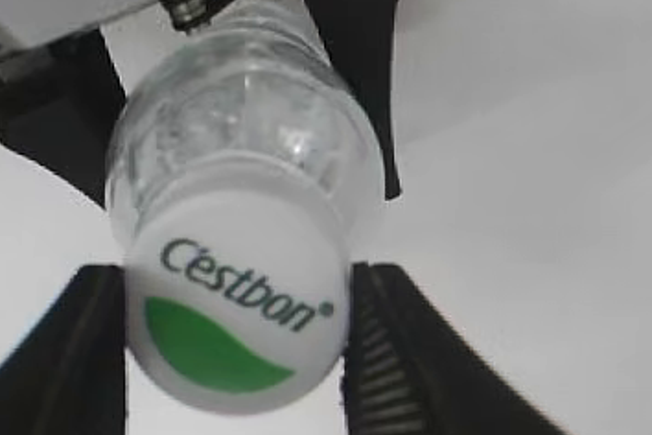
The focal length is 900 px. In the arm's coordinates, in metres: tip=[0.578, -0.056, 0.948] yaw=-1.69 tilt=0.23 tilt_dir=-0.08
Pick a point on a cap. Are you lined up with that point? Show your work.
Cap: pixel (231, 327)
Where the gripper would land: (240, 334)
Gap right in the picture ≈ -0.001 m
Gap up in the picture ≈ 0.002 m
Picture right, in the arm's axes = (cos(yaw), sin(yaw)) = (cos(-1.69), sin(-1.69)) = (-0.119, -0.993)
Picture up, in the arm's axes = (-sin(yaw), cos(yaw)) = (0.993, -0.119)
Move = gap right × picture right + gap up × picture up = -0.001 × (-0.119, -0.993) + 0.002 × (0.993, -0.119) = (0.002, 0.001) m
New position = tip + move = (0.578, -0.056) + (0.002, 0.001) = (0.580, -0.055) m
Distance to move = √(0.002² + 0.001²) = 0.002 m
Lined up (within 0.02 m)? 0.002 < 0.02, so yes
